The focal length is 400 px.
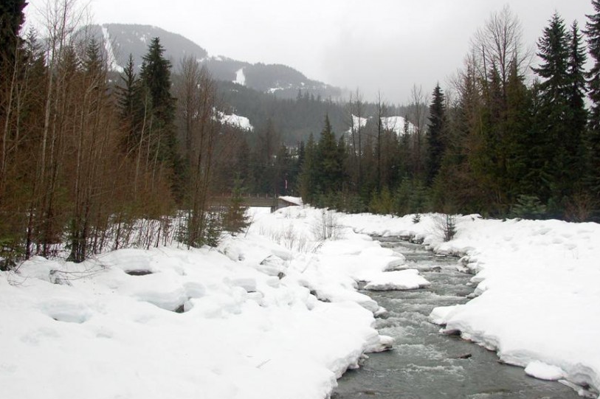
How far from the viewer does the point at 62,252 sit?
8320mm

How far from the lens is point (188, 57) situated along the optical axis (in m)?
13.7

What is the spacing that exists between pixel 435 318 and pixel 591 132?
19.4m

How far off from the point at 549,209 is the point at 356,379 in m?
19.9

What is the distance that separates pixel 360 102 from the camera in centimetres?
5449

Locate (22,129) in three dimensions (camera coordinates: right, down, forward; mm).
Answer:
(-5123, -1306, 7603)

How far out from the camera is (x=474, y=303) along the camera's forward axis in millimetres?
11029

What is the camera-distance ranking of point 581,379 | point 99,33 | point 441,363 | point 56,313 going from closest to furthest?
1. point 56,313
2. point 581,379
3. point 441,363
4. point 99,33

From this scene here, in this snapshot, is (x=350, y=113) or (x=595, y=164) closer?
(x=595, y=164)

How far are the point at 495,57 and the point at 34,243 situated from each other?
29.0 metres

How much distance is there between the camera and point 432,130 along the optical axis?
41.1 m

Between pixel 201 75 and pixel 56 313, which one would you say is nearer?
pixel 56 313

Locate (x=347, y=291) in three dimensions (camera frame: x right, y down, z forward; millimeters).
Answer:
(1519, 2895, 12801)

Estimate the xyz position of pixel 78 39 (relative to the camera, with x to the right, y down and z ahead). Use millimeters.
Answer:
(-4677, -3395, 8588)

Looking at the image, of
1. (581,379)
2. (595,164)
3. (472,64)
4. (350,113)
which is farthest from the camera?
(350,113)

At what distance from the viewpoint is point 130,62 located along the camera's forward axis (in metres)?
23.9

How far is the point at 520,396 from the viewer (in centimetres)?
688

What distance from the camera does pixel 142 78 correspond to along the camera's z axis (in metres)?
28.5

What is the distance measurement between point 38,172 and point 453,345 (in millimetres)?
9363

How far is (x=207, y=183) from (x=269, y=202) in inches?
2136

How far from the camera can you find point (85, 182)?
8.83m

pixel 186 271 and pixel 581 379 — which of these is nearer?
pixel 581 379

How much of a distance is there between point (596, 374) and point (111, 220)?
1033 centimetres
